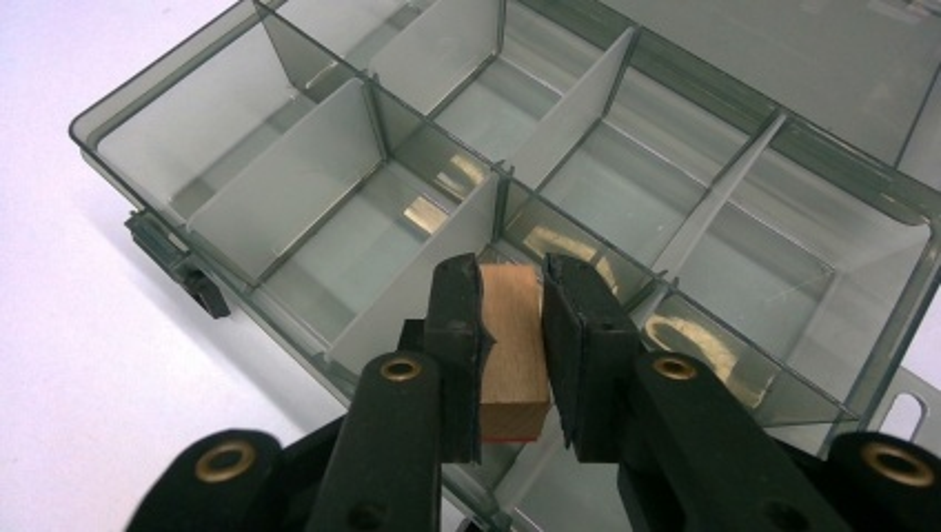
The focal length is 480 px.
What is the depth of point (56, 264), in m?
0.156
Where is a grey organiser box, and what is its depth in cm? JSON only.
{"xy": [358, 138], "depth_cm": 14.8}
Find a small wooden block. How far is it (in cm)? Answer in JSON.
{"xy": [513, 389], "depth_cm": 8.7}
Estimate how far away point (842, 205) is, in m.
0.143
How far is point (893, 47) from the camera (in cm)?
18.4
